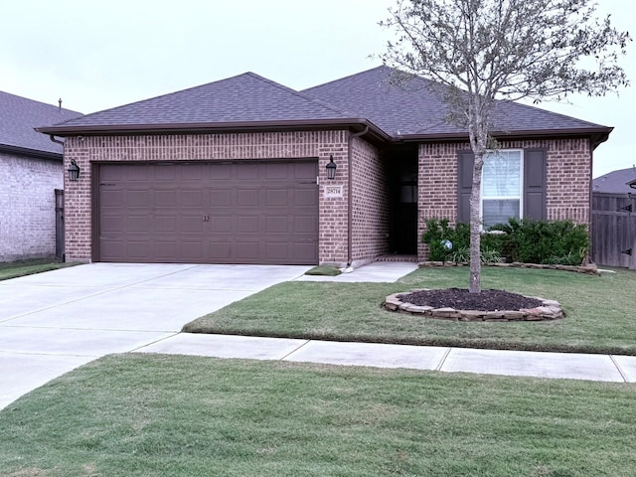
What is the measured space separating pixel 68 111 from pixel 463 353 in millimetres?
20442

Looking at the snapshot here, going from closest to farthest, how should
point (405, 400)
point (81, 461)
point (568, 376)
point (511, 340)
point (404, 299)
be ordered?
1. point (81, 461)
2. point (405, 400)
3. point (568, 376)
4. point (511, 340)
5. point (404, 299)

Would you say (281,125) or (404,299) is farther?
(281,125)

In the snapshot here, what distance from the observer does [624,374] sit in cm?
565

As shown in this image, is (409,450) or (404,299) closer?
(409,450)

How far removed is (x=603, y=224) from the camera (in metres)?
16.5

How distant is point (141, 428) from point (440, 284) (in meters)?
7.26

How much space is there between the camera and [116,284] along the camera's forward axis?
11430 millimetres

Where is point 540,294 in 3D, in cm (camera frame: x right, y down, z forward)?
(326, 82, 978)

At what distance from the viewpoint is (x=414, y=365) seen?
5.97 metres

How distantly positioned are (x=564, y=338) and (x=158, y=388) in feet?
13.7

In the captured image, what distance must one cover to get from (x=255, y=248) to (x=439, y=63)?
6.68 m

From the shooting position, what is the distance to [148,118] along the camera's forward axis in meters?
14.5

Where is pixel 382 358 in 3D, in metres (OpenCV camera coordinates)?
(0.60, 1.13, 6.29)

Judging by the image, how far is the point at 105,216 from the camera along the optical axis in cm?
1493

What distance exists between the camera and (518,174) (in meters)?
14.9

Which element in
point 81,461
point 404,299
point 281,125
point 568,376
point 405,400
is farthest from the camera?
point 281,125

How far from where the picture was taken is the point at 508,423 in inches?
165

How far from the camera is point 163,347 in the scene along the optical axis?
6.76m

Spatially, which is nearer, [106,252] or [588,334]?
[588,334]

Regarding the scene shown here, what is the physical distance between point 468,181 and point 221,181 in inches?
218

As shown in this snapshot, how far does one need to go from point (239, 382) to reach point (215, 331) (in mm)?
2308

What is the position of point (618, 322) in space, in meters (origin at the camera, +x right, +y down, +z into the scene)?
(3.46, 0.97, 7.68)
